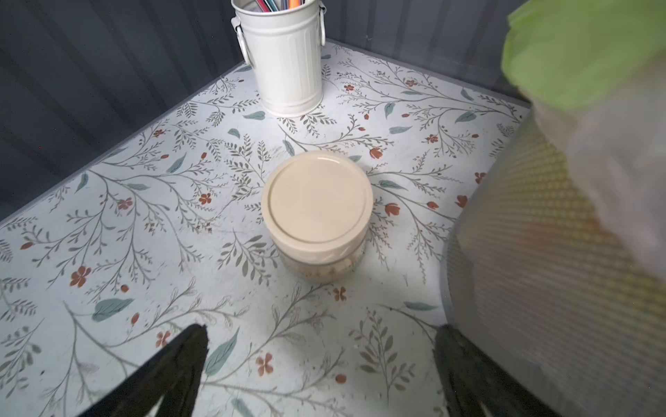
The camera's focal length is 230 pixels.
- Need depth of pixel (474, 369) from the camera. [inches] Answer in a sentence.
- Pixel (474, 369) sits about 2.9 inches away.
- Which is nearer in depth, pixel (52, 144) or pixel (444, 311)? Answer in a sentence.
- Pixel (444, 311) is nearer the lens.
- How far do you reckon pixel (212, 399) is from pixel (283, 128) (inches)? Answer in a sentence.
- I'd say 10.5 inches.
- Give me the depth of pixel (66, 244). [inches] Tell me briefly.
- Close to 9.3 inches.
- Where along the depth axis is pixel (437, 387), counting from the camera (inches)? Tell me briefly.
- 6.5 inches, roughly.
